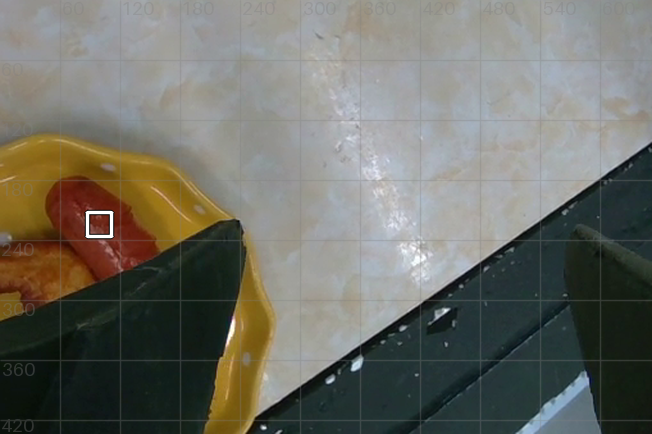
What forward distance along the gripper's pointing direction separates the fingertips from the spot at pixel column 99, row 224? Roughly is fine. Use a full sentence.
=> The forward offset of the spot at pixel column 99, row 224 from the gripper's fingertips along the gripper's axis is 6 centimetres.
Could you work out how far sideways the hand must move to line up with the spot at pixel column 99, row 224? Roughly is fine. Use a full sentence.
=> To be in line with the spot at pixel column 99, row 224, the fingertips should slide 13 centimetres left.
